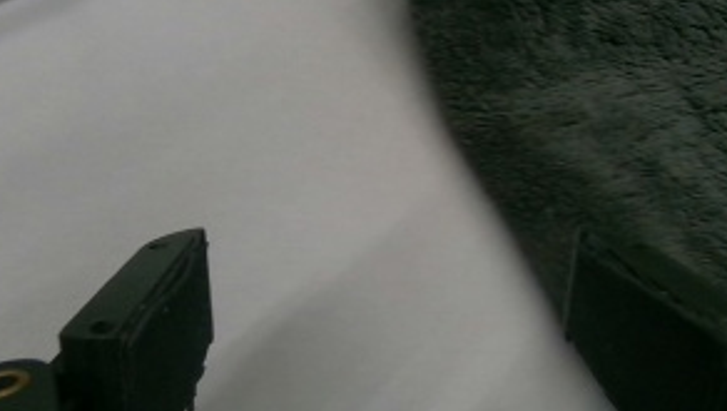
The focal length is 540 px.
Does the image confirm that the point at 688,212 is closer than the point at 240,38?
Yes

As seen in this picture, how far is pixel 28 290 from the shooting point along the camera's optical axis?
0.129 meters

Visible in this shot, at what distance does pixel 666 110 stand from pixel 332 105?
107 millimetres

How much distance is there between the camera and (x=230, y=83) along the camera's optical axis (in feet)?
0.574

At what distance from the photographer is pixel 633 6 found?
187mm

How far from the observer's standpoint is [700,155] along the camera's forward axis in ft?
0.567

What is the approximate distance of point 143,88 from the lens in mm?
168

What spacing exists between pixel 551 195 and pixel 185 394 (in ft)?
0.380

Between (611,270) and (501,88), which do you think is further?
(501,88)

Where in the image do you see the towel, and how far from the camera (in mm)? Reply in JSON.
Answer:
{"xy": [661, 95], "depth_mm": 182}

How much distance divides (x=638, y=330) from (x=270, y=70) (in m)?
0.138

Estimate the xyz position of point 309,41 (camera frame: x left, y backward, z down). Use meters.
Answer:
(0.019, -0.191, -0.057)

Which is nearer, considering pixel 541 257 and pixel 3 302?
pixel 3 302

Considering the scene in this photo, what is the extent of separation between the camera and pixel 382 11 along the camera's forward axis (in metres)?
0.206

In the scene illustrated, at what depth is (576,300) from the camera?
9.6 centimetres

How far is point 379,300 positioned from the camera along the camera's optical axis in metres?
0.145

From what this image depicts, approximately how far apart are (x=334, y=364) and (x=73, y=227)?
7.8 cm

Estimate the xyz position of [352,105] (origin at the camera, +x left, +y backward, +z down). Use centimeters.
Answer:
(0.4, -17.9, -3.2)
